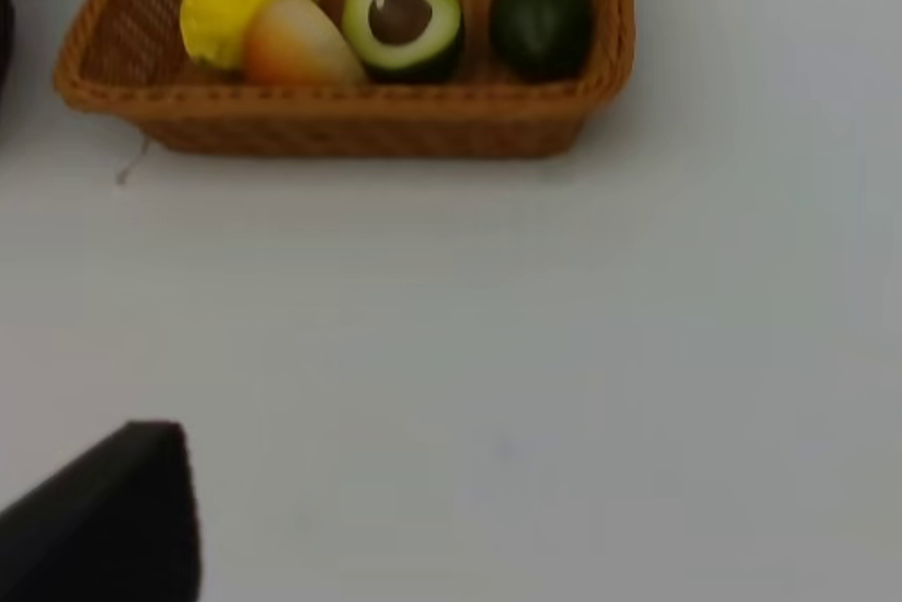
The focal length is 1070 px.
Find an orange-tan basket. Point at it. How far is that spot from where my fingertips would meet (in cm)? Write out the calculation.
Where the fingertips would meet: pixel (605, 467), depth: about 12.0 cm
Orange-tan basket: pixel (356, 122), depth: about 57.5 cm
Ahead = object depth - fingertip depth = 57.5 - 12.0 = 45.5 cm
Right of the fingertips: about -11.6 cm
Down from the fingertips: about -6.7 cm
Straight-line distance = sqrt(ahead^2 + right^2 + down^2) = sqrt(45.5^2 + (-11.6)^2 + (-6.7)^2) = 47.4 cm
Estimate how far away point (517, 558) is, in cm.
45.6
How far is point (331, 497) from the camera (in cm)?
47.8
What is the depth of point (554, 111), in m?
0.555
